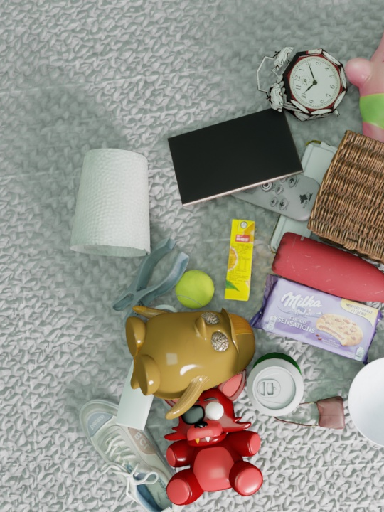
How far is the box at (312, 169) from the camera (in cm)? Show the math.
Edges: (317, 140), (274, 252)
True size ≈ 20.5 cm
Size in the image = √((317 − 274)² + (252 − 140)²) = 120 px
Focal length ≈ 650 px
Depth = focal length × true size / size in the image = 650 × 20.5 / 120 = 111.0 cm
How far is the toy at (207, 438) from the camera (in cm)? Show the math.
Edges: (242, 372), (242, 496)
True size ≈ 20.3 cm
Size in the image = 496 − 372 = 124 px
Depth = focal length × true size / size in the image = 650 × 20.3 / 124 = 106.4 cm
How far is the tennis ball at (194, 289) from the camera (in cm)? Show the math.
Edges: (174, 289), (214, 289)
True size ≈ 6.8 cm
Size in the image = 214 − 174 = 40 px
Depth = focal length × true size / size in the image = 650 × 6.8 / 40 = 110.5 cm
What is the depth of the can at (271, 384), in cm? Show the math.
Edges: (275, 352), (275, 417)
True size ≈ 10.4 cm
Size in the image = 417 − 352 = 65 px
Depth = focal length × true size / size in the image = 650 × 10.4 / 65 = 104.0 cm
